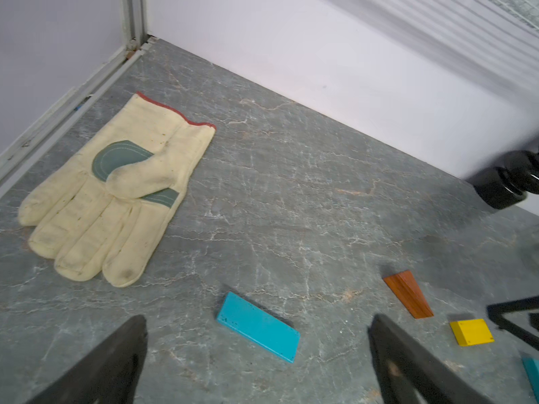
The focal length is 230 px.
[INFO] axial distance tip to the beige work glove: 0.172 m
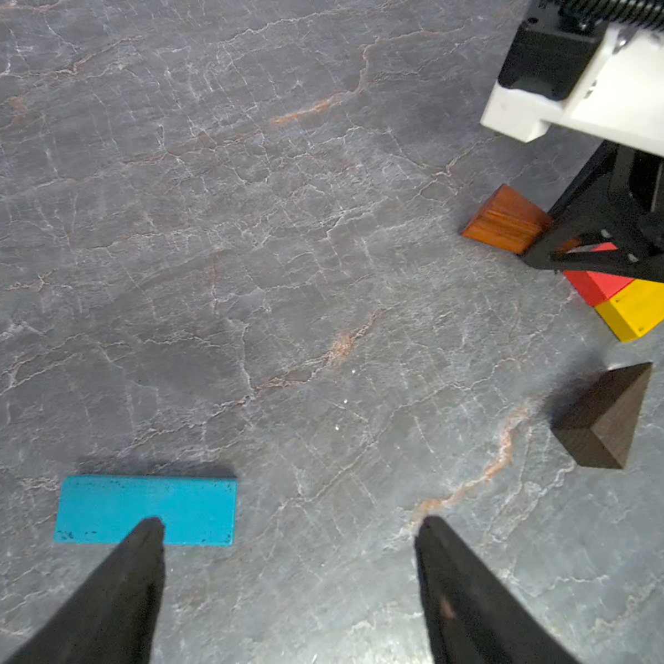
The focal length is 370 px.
[INFO] axial distance tip to the dark wedge: 0.102 m
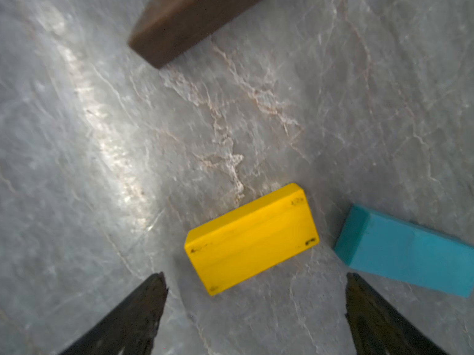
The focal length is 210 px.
[INFO] axial distance tip to the yellow brick at pixel [250, 239]: 0.010 m
